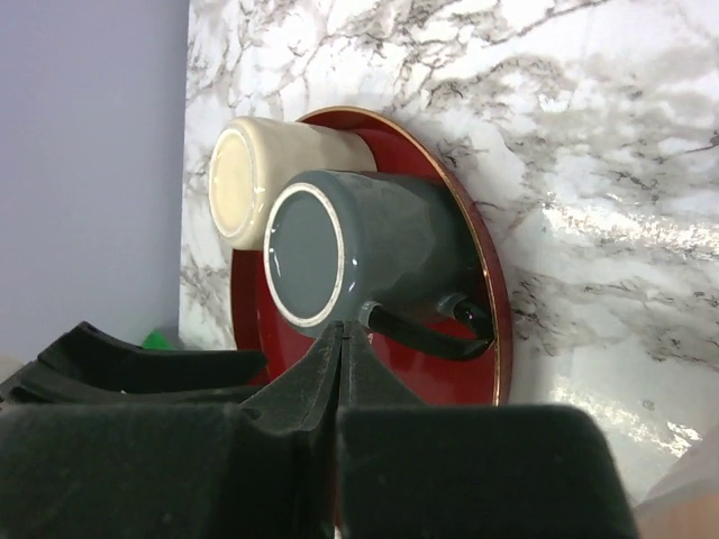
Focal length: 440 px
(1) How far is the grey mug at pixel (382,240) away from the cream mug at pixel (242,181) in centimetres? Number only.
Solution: 11.3
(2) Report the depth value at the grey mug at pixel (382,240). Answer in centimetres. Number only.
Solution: 19.6
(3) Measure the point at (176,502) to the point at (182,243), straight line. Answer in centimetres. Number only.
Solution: 63.2
